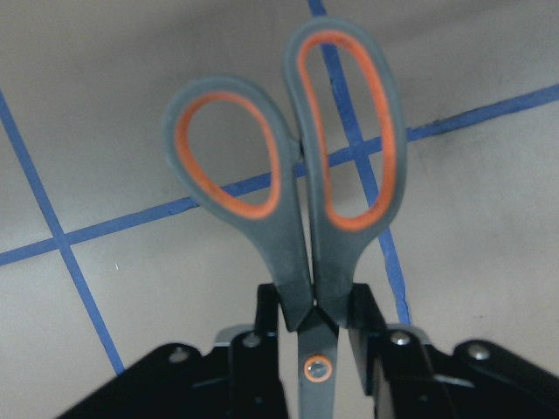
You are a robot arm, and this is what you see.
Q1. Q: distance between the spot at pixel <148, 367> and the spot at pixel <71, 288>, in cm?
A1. The vector from the spot at pixel <148, 367> to the spot at pixel <71, 288> has a length of 25.7 centimeters.

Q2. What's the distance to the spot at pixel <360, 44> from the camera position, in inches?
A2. Seen from the camera, the spot at pixel <360, 44> lies at a depth of 9.6 inches.

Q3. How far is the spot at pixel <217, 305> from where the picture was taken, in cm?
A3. The camera sees the spot at pixel <217, 305> at a depth of 30.7 centimeters.

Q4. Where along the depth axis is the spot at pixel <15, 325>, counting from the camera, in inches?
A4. The camera sees the spot at pixel <15, 325> at a depth of 12.9 inches.

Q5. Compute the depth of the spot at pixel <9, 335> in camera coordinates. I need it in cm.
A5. The range from the camera to the spot at pixel <9, 335> is 32.9 centimeters.

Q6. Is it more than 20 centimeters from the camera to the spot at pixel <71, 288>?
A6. yep

